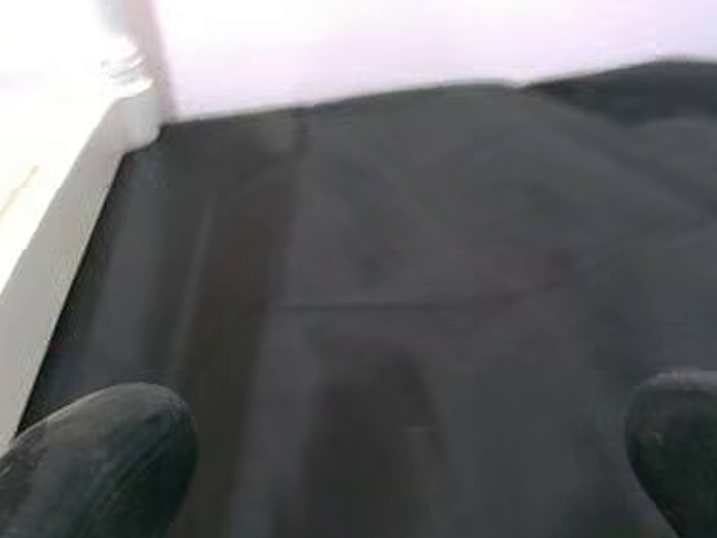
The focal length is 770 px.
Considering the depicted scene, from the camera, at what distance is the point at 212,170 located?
0.452 meters

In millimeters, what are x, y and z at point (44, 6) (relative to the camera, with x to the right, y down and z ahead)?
(-211, -175, 530)

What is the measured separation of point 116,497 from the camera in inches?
2.87

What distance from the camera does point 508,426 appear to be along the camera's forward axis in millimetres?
232

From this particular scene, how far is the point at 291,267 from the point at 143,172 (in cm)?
16.1

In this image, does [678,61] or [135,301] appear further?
[678,61]

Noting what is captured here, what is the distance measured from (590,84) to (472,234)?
230mm

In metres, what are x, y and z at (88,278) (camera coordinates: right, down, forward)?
(-0.117, 0.004, 0.334)

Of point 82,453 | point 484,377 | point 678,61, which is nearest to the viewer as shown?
point 82,453

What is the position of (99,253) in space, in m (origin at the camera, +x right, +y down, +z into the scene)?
(-0.119, -0.007, 0.354)

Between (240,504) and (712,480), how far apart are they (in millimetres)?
155

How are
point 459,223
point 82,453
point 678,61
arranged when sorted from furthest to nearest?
1. point 678,61
2. point 459,223
3. point 82,453

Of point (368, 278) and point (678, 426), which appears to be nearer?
point (678, 426)

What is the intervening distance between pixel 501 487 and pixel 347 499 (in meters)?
0.043

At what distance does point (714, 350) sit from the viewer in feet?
0.847

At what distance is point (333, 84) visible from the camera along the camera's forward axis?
553 millimetres

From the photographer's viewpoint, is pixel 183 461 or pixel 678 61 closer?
pixel 183 461

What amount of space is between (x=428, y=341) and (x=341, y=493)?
0.079 m

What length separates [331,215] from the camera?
1.258 feet

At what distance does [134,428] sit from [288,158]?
388mm

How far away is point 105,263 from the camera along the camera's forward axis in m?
0.346

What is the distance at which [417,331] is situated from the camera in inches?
11.15

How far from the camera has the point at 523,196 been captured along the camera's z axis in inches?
15.26
